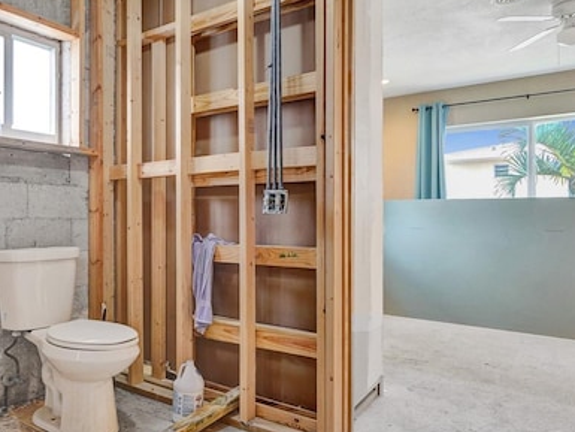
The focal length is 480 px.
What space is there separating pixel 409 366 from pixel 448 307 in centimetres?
163

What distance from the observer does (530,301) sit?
460cm

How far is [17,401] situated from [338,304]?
5.60 feet

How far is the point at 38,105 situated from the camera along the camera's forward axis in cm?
257

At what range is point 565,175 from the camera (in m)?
5.23

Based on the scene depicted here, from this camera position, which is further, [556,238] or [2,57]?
[556,238]

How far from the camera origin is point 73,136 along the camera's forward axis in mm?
2597

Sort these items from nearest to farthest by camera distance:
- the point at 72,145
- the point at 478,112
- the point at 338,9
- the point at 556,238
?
1. the point at 338,9
2. the point at 72,145
3. the point at 556,238
4. the point at 478,112

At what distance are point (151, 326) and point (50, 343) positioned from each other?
0.80 meters

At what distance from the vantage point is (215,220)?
8.34 feet

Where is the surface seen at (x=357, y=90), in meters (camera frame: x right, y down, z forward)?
(0.32, -0.61, 2.38)

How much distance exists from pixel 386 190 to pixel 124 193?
3.85m

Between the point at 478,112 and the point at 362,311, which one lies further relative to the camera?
the point at 478,112

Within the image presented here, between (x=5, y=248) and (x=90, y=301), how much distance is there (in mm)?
616

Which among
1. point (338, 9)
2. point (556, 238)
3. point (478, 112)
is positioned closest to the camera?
point (338, 9)

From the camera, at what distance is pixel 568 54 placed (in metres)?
4.57

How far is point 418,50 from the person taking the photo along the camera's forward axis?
434 cm

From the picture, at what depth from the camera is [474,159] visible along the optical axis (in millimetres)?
5625

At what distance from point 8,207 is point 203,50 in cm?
132

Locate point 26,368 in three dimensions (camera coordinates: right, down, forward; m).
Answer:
(-1.37, 0.80, 2.35)

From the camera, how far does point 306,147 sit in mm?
2209

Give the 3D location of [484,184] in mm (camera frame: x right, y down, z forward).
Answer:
(2093, -346, 5601)
